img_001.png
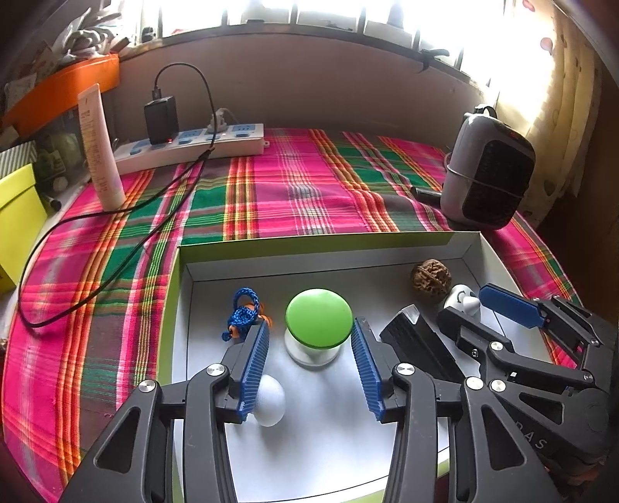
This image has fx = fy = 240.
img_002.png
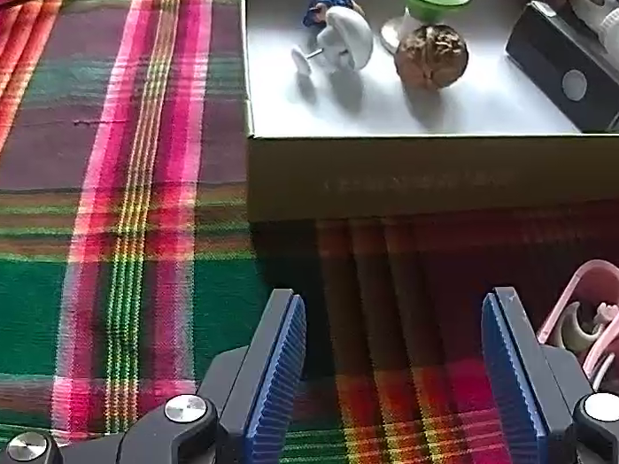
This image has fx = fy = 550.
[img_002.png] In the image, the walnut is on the right.
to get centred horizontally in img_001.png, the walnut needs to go left.
